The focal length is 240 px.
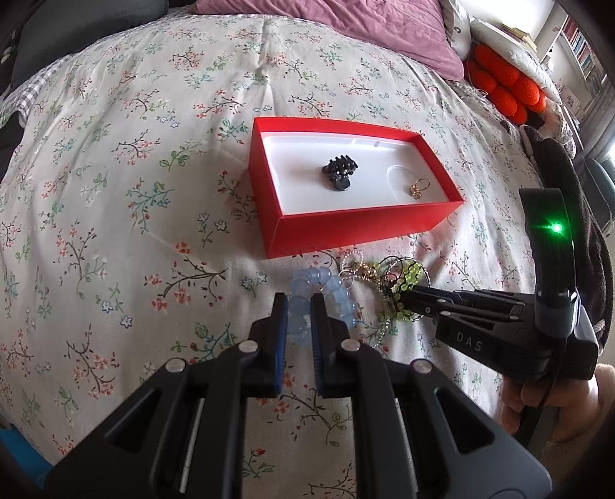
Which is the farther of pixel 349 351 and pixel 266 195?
pixel 266 195

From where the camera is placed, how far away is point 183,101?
218 mm

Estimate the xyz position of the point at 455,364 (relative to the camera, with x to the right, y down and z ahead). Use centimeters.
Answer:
(15.0, 11.6, 16.4)

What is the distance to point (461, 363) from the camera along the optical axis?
0.539 ft

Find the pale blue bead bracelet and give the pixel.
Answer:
[334,291]

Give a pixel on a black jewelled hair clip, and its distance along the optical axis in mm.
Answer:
(340, 172), 164 mm

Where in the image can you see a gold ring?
[418,188]

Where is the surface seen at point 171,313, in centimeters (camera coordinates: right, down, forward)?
(-8.5, 4.8, 13.7)

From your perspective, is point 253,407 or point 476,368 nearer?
point 253,407

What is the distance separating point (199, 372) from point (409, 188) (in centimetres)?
21.2

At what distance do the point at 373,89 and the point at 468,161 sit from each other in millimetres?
205

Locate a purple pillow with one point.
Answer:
[346, 23]

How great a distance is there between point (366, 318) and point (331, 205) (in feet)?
0.298

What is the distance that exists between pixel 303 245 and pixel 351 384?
0.371 ft

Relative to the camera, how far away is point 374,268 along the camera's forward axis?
0.628ft

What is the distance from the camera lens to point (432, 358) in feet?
0.553

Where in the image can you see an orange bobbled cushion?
(502,92)

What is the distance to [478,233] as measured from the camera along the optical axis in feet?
0.804

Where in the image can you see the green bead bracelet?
(411,272)

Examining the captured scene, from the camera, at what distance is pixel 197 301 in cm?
14.6

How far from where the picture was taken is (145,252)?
0.484 ft

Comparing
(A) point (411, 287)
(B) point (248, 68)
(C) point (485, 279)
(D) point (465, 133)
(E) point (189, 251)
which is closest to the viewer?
(E) point (189, 251)

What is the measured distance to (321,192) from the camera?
0.167m
